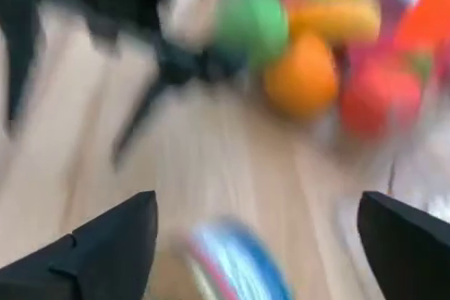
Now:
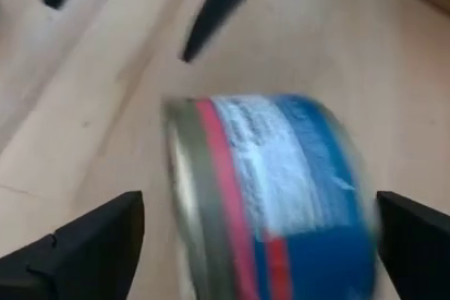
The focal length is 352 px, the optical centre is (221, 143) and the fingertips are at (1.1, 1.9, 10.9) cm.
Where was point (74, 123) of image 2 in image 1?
[31, 223]
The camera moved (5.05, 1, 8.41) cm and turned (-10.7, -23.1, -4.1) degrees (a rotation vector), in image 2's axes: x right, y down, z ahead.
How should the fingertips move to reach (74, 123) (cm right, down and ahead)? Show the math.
Match in image 1: (31, 223)
Lens distortion: small
Without the rotation = (31, 223) rotated by (10.7, 23.1, 4.1) degrees = (189, 143)
Disparity in x = 189 - 74 = 115 px
Pixels from centre = 189 - 221 = -32 px
Depth = (focal length * move right - pixels from centre * move ahead) / disparity = (352 * 5.05 - (-32) * 8.41) / 115 = (1777.6 - (-269.12)) / 115 = 2046.72 / 115 = 17.8 cm
Right of the camera = (x - centre x) * depth / focal length = (74 - 221) * 17.8 / 352 = -7.4 cm
Down from the camera = (y - centre y) * depth / focal length = (123 - 143) * 17.8 / 352 = -1.0 cm
Offset = (right, down, depth) - fingertips = (-7.4, -1.0, 17.8) - (1.1, 1.9, 10.9) = (-8.5, -2.9, 6.9) cm
Would the fingertips close on that exact spot? no
